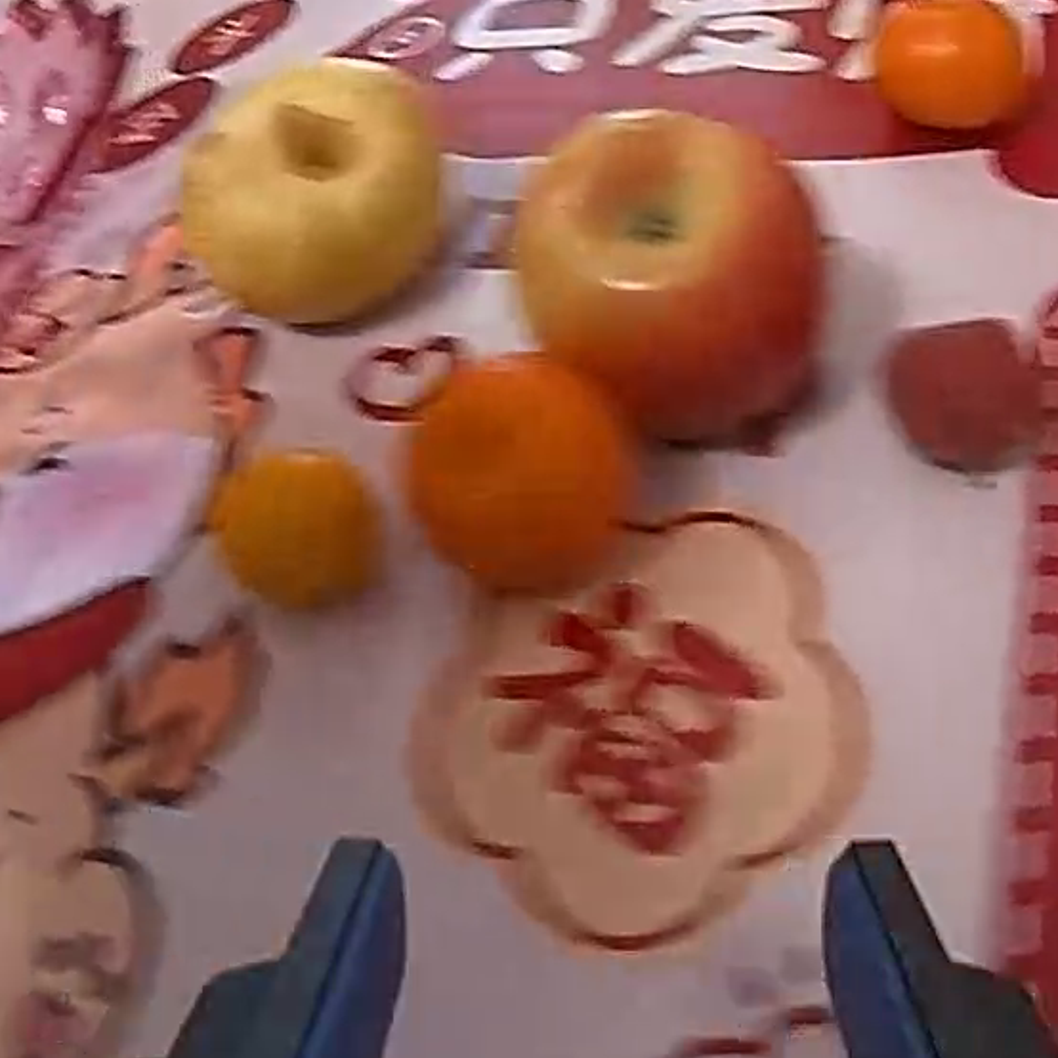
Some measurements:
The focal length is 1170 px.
1. If this image loads line by line from the top down, which of the tangerine seen at (x=516, y=453) or the apple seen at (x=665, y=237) appears on screen first?
the apple
2. Viewed upside down, would the apple look lower in the photo than the tangerine seen at (x=516, y=453)?
yes
